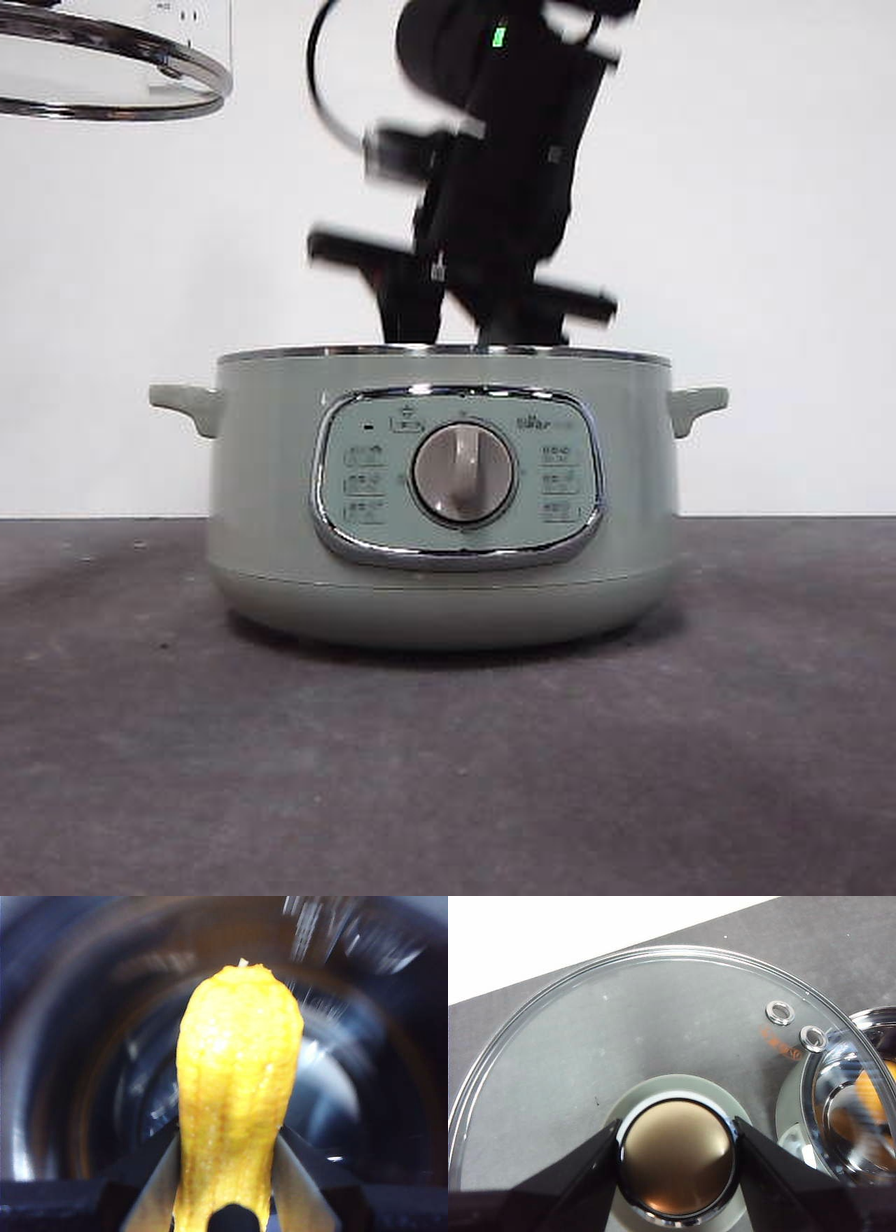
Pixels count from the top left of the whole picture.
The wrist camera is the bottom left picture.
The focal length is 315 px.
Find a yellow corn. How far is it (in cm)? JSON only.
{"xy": [234, 1092], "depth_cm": 9.3}
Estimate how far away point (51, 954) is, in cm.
15.0
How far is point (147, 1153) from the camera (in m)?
0.094
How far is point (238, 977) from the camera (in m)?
0.097
